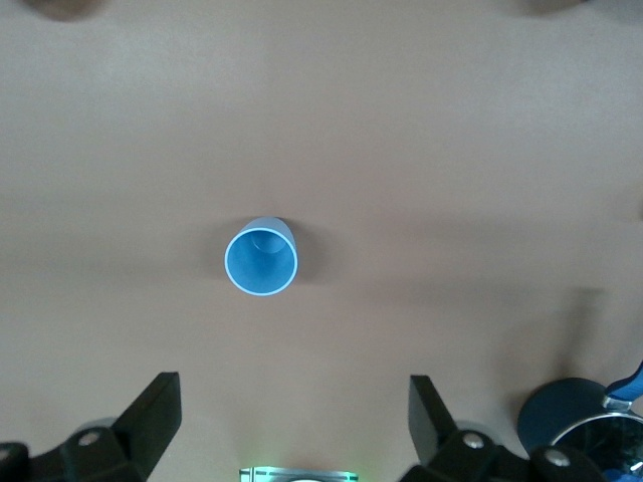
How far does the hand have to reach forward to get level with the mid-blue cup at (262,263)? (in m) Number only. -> 0.337
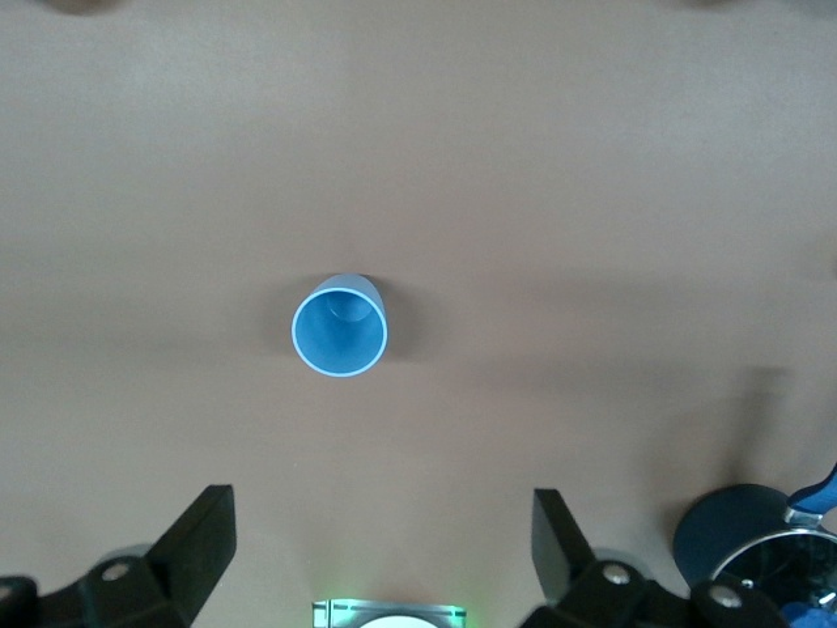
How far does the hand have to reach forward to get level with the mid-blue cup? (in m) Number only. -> 0.344
